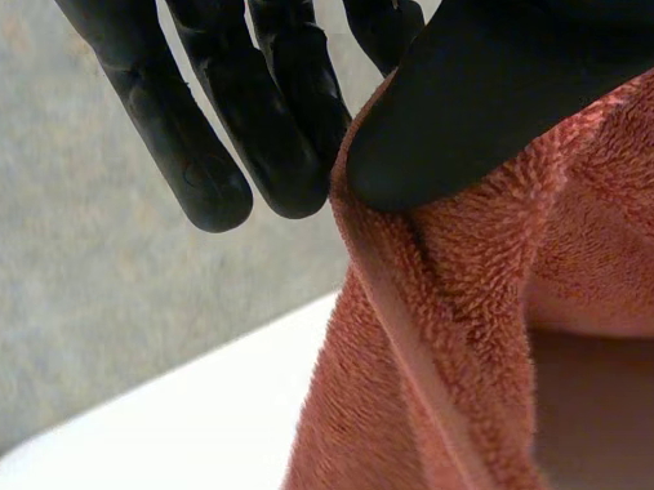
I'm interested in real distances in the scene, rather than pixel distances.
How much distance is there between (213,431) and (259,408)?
49 mm

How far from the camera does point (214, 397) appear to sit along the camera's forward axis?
22.57 inches

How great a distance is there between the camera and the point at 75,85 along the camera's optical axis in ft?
1.936

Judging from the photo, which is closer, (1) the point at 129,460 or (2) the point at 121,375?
(1) the point at 129,460

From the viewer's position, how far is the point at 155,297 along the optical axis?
0.664 m

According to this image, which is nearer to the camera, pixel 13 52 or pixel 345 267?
pixel 13 52

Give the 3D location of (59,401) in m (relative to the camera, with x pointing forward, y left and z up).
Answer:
(0.661, 0.336, -0.197)

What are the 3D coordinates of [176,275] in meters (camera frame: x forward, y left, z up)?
(0.664, 0.194, -0.039)

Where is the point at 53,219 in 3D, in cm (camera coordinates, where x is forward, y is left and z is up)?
(61.5, 32.4, 3.0)

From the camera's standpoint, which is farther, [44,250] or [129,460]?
[44,250]

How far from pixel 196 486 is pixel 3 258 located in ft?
1.213

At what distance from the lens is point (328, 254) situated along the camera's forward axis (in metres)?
0.711

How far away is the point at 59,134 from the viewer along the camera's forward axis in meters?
0.597

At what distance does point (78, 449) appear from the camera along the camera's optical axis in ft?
1.919

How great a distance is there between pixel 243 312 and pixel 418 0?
487 millimetres

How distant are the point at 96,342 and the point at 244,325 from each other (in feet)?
0.606

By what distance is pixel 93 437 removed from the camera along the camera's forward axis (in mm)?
596

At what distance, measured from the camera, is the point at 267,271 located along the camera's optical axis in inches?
27.34

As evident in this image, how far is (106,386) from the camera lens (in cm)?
67.2

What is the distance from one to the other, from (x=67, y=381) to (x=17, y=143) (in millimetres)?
297

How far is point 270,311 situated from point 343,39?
0.379m
